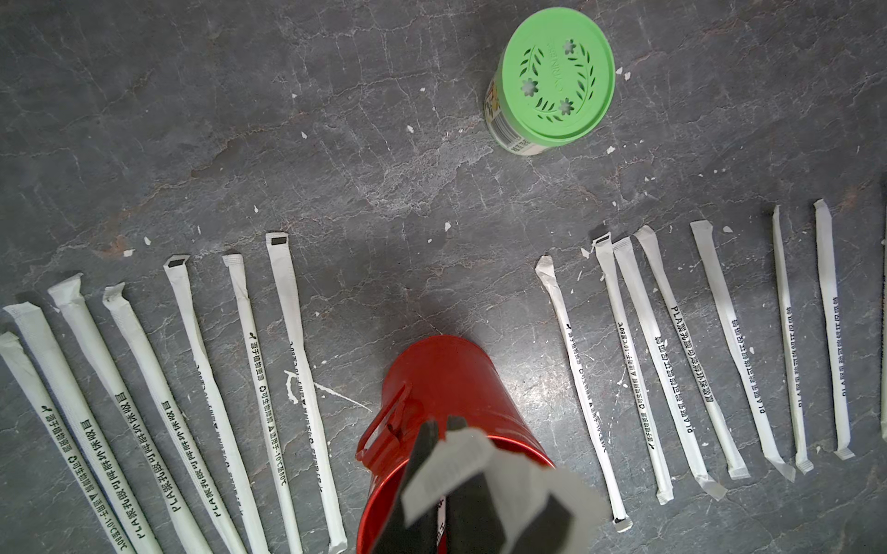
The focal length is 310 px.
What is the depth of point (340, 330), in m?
0.228
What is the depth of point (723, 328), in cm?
26.4
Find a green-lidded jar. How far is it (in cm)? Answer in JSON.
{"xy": [549, 93], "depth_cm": 17.8}
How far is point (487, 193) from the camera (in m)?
0.230
